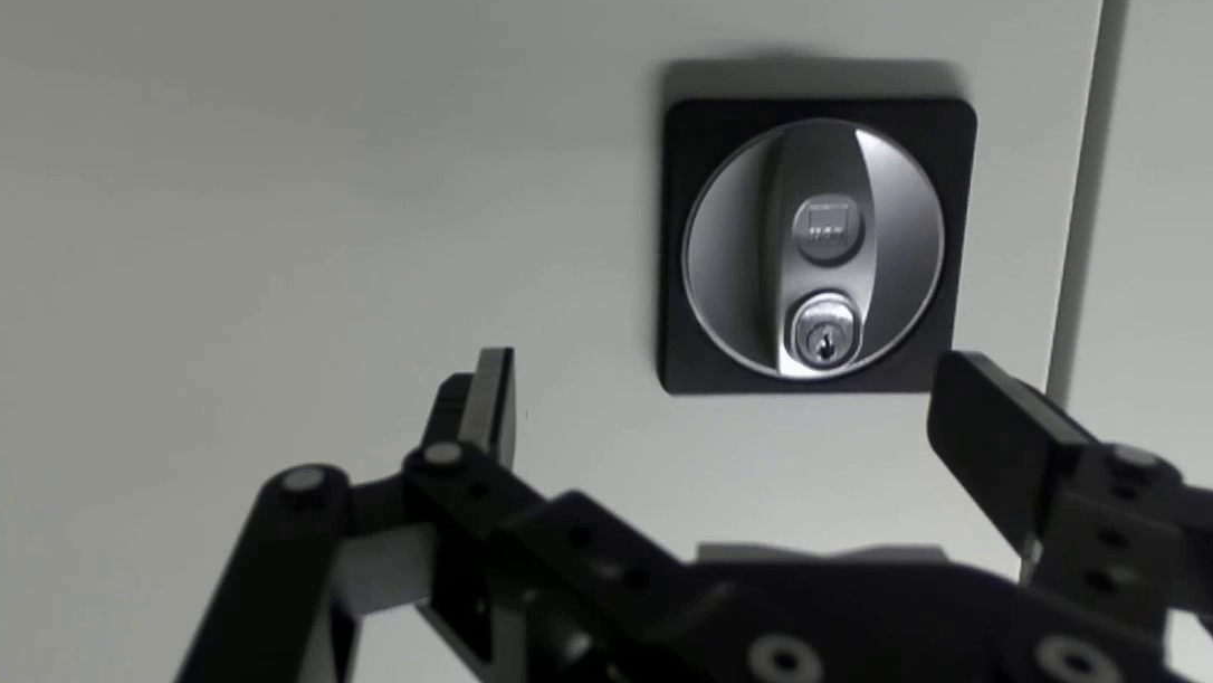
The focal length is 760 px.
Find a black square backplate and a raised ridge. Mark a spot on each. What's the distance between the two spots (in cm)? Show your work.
Black square backplate: pixel (690, 363), depth ≈ 22.4 cm
Raised ridge: pixel (827, 276), depth ≈ 20.8 cm
Offset in the image plane ≈ 4.3 cm
Depth offset = 22.4 − 20.8 = 1.6 cm
Total distance = √(offset in the image plane² + depth offset²) = √(4.3² + 1.6²) = 4.6 cm
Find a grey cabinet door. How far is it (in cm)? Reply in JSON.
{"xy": [312, 214], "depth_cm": 21.6}
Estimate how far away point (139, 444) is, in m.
0.230
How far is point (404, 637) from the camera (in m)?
0.248
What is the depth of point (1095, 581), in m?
0.085
